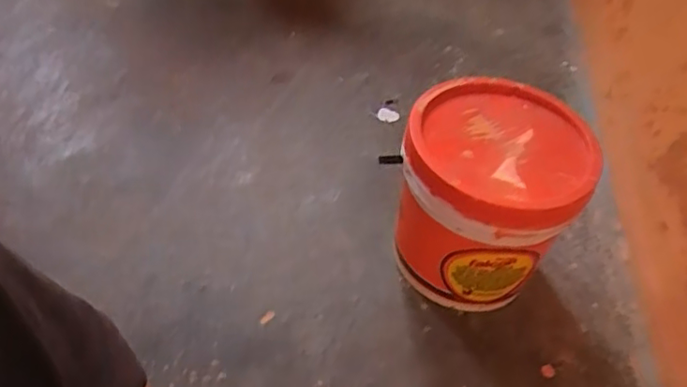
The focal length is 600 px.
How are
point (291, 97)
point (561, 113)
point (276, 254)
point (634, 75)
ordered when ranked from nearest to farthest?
point (561, 113)
point (276, 254)
point (634, 75)
point (291, 97)

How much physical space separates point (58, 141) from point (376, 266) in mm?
466

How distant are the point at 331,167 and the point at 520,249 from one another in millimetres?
334

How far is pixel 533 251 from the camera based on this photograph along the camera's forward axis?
1.943 feet

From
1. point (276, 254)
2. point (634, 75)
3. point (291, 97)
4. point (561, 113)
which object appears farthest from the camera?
point (291, 97)

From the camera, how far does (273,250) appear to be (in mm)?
731

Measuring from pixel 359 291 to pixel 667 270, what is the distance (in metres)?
0.342

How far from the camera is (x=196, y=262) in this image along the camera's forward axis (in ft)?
2.305

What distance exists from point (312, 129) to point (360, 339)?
13.27 inches

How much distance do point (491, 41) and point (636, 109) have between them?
27.9 centimetres

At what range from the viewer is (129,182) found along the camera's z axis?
0.793 metres

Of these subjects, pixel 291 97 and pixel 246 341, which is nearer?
pixel 246 341

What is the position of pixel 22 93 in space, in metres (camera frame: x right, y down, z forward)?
(-0.480, -0.150, 0.902)

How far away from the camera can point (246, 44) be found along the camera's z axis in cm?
115.6

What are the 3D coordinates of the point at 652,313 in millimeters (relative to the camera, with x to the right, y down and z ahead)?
(350, 136, 683)

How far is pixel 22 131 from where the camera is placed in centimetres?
83.0

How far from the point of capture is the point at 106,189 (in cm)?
79.2

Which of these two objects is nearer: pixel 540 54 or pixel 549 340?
pixel 549 340

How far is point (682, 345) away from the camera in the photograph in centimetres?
62.0

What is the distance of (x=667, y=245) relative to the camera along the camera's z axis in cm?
67.4

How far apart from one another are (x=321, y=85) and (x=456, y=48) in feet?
0.754

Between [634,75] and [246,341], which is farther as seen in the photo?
[634,75]

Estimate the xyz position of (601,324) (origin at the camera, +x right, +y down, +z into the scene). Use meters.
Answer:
(0.295, 0.150, 0.690)
